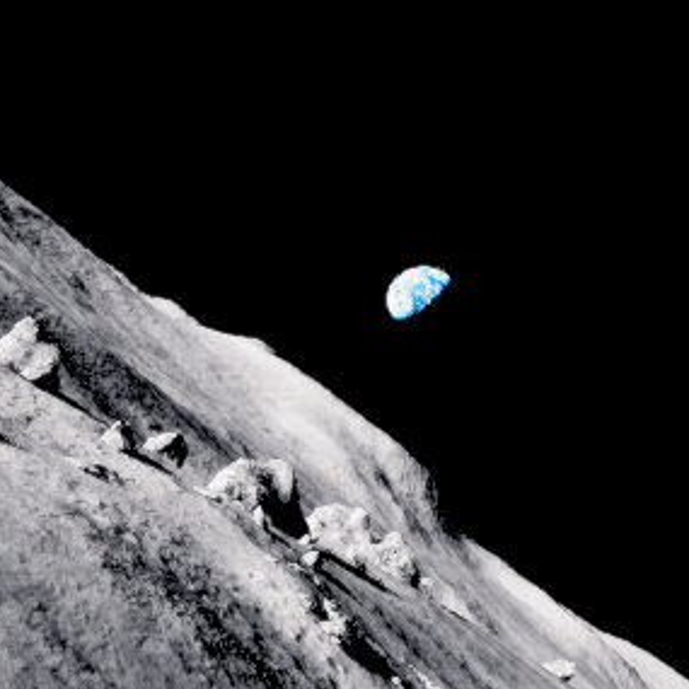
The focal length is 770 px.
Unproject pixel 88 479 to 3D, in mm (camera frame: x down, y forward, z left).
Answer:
(6712, 35703, 12517)

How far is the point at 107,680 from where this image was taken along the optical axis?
12.5 metres

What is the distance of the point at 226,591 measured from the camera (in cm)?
2995

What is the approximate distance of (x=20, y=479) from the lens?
24650 millimetres

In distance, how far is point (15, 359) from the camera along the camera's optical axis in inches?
2435

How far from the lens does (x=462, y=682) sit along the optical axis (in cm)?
6661

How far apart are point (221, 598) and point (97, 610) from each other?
491 inches

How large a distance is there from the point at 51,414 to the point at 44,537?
36787 millimetres

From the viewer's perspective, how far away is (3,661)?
34.4 ft

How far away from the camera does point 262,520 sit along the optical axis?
58403mm

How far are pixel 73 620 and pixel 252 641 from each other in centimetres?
1158

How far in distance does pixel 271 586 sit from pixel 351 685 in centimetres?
735

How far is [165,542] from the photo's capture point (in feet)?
101

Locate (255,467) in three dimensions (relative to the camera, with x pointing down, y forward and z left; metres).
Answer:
(13.10, 77.95, 9.51)

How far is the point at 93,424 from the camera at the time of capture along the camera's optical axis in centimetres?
5988

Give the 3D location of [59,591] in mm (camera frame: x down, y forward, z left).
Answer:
(5300, 15333, 6094)
